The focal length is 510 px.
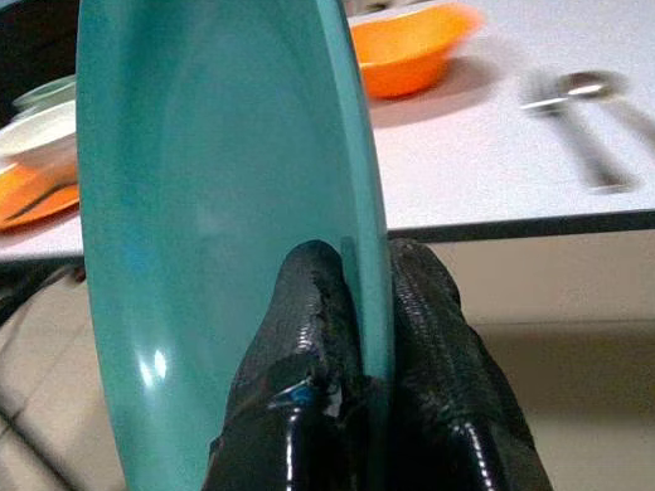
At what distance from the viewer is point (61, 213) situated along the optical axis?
1.647 feet

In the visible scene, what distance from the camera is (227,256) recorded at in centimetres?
15.7

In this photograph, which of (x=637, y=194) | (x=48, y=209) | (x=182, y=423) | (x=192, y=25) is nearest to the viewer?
(x=192, y=25)

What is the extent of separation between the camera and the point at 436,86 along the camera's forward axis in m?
0.519

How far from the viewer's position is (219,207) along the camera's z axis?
0.155m

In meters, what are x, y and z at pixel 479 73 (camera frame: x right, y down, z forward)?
(0.157, -0.178, 0.518)

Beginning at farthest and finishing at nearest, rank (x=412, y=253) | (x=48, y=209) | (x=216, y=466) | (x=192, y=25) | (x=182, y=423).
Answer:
(x=48, y=209) → (x=182, y=423) → (x=192, y=25) → (x=412, y=253) → (x=216, y=466)

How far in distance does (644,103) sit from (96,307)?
40.4 cm

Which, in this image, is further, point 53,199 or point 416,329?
point 53,199

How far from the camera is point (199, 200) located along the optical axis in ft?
0.550

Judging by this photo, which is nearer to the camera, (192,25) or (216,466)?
(216,466)

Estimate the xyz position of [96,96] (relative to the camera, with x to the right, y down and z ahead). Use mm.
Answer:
(-87, -56, 184)

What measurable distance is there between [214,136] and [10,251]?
414 millimetres

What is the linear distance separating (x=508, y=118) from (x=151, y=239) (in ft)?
1.085

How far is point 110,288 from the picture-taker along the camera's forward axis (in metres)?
0.210

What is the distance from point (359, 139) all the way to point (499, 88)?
1.530 ft

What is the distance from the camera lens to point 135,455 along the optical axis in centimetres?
19.6

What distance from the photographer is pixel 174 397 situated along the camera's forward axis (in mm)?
196

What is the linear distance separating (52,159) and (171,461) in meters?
0.416

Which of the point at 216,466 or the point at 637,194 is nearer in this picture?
the point at 216,466

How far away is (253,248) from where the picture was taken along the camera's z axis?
0.139 meters

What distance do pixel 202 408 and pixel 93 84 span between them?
0.125 metres

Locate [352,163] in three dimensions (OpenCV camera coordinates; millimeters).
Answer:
(3, -10, 61)
